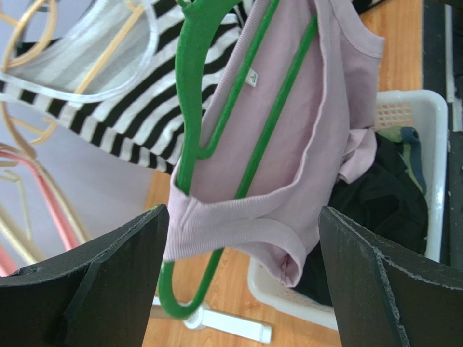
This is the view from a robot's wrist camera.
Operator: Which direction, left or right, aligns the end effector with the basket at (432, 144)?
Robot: Right
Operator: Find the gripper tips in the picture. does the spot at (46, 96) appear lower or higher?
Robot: Higher
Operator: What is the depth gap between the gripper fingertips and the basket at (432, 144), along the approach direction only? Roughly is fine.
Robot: ~0.24 metres
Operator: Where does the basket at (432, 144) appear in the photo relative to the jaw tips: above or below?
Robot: Above
